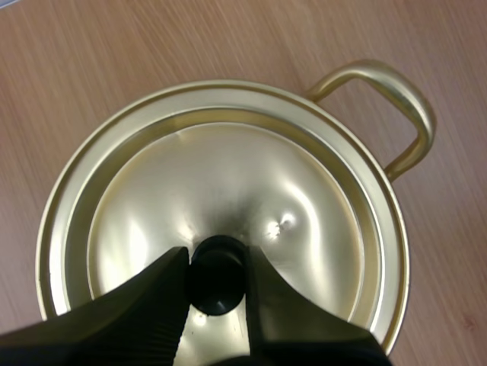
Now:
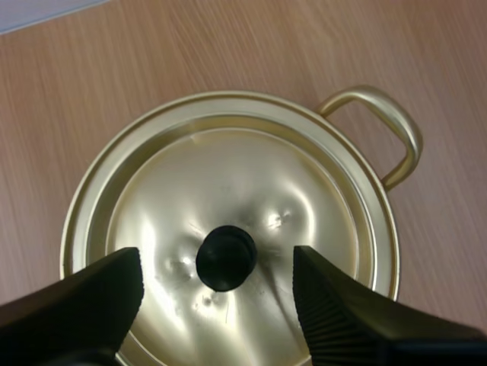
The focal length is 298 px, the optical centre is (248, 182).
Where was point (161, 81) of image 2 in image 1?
[125, 75]
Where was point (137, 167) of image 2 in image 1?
[101, 184]
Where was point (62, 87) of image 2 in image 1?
[15, 92]
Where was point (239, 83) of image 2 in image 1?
[212, 69]
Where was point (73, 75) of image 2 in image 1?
[25, 77]
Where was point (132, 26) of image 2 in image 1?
[84, 13]
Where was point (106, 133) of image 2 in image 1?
[73, 140]
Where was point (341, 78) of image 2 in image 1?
[325, 53]
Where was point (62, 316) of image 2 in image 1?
on the gripper
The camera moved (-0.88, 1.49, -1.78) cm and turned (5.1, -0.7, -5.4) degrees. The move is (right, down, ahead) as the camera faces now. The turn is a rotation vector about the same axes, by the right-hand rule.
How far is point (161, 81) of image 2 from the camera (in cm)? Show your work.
Match in image 1: (125, 75)
Lens distortion: small
Without the rotation = (125, 75) rotated by (-5.1, 0.7, 5.4) degrees = (142, 94)
Shift in x = 142 − 161 = -19 px
Pixels from centre = 142 − 248 = -106 px
Depth = (focal length × move right − pixels from centre × move ahead) / shift = (298 × (-0.88) − (-106) × (-1.78)) / (-19) = (-262.24 − 188.68) / (-19) = -450.92 / (-19) = 23.7 cm
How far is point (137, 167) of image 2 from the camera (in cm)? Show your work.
Match in image 1: (101, 184)
Lens distortion: small
Without the rotation = (101, 184) rotated by (-5.1, 0.7, 5.4) degrees = (104, 197)
Shift in x = 104 − 137 = -33 px
Pixels from centre = 104 − 248 = -144 px
Depth = (focal length × move right − pixels from centre × move ahead) / shift = (298 × (-0.88) − (-144) × (-1.78)) / (-33) = (-262.24 − 256.32) / (-33) = -518.56 / (-33) = 15.7 cm
